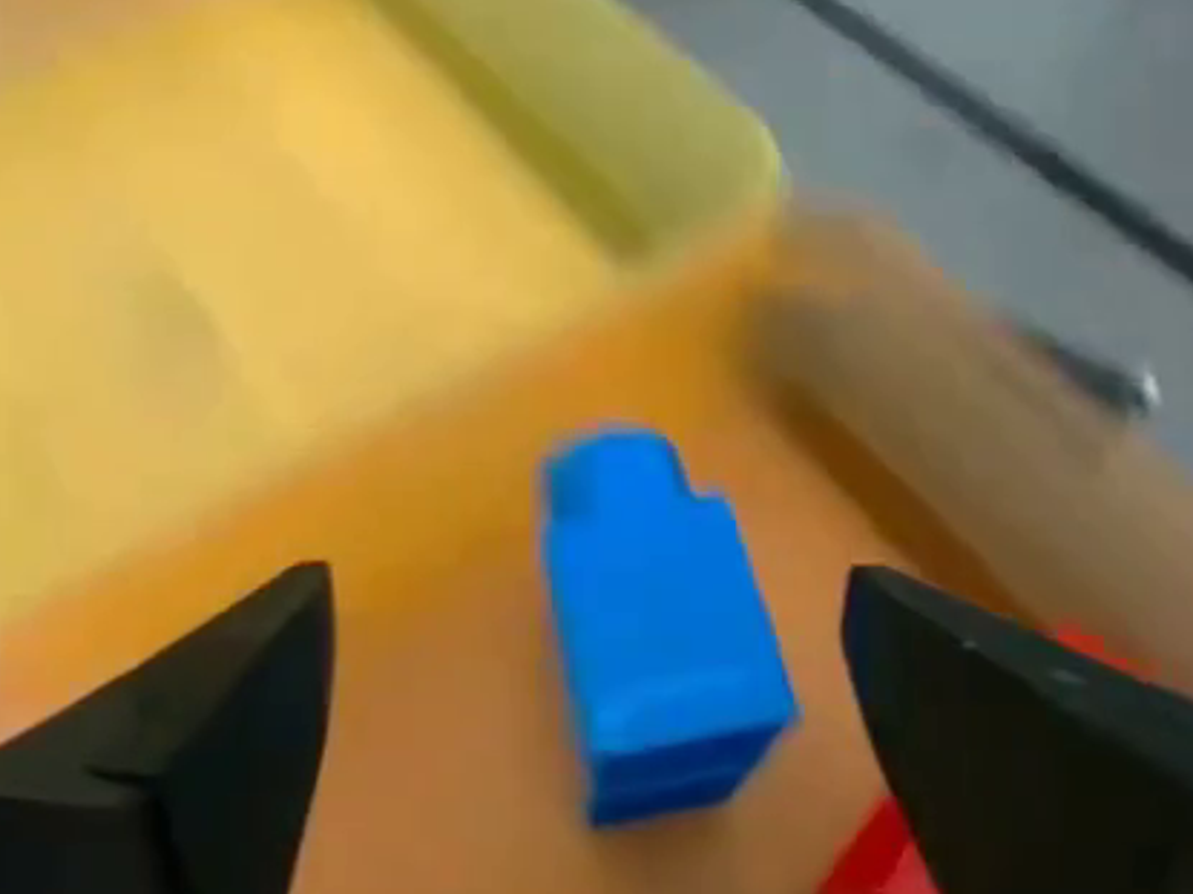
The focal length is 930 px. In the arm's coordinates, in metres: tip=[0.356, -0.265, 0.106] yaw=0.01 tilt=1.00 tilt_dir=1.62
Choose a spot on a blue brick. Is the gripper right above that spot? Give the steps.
Blue brick: pixel (659, 622)
Going straight down, the gripper lands at: (594, 700)
Offset right in the picture ≈ 0.010 m
Offset up in the picture ≈ 0.012 m
Picture right, in the arm's axes = (cos(yaw), sin(yaw)) = (cos(0.01), sin(0.01)) = (1.000, 0.010)
Picture up, in the arm's axes = (-sin(yaw), cos(yaw)) = (-0.010, 1.000)
Move = offset right × picture right + offset up × picture up = 0.010 × (1.000, 0.010) + 0.012 × (-0.010, 1.000) = (0.010, 0.012) m
Target = tip + move = (0.356, -0.265) + (0.010, 0.012) = (0.366, -0.253) m
Length of the move = √(0.010² + 0.012²) = 0.016 m
Lined up (within 0.02 m)? 0.016 < 0.02, so yes
